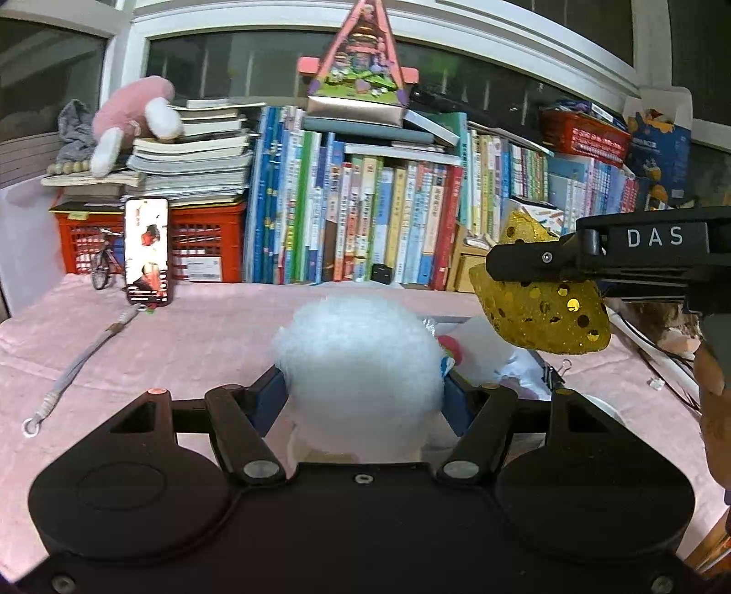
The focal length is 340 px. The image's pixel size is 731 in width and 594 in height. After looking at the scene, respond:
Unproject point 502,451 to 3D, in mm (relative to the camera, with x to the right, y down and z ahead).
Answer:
(31, 37, 66)

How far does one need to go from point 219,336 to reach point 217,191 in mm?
207

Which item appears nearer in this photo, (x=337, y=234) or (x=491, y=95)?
(x=337, y=234)

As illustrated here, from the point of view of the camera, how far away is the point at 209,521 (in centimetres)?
4.2

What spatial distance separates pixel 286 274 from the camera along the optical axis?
577 millimetres

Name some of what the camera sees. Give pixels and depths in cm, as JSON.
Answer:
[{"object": "pink plush", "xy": [133, 119], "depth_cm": 39.5}, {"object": "gold sequined bow", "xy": [548, 320], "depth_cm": 15.8}, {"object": "white fluffy cotton ball", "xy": [361, 347], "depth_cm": 13.0}, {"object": "lanyard", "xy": [78, 366], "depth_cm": 28.7}, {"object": "pink-covered table", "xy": [183, 343], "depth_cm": 37.8}, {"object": "red crate", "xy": [206, 242], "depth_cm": 49.6}]

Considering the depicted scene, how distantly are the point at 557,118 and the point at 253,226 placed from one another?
2.193 ft

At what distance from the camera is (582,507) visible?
0.135 ft

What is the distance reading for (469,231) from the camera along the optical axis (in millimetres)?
647

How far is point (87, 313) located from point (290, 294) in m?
0.33

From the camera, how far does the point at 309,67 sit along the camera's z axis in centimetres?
52.6

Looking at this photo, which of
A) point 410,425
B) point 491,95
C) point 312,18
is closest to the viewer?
point 410,425

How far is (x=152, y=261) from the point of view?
434mm

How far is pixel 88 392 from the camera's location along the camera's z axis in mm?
264

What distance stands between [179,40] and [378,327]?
0.84 meters

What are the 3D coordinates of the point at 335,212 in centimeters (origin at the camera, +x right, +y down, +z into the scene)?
(-4.6, -12.8, 56.2)

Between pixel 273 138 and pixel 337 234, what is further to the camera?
pixel 337 234

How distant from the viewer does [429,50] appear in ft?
2.05
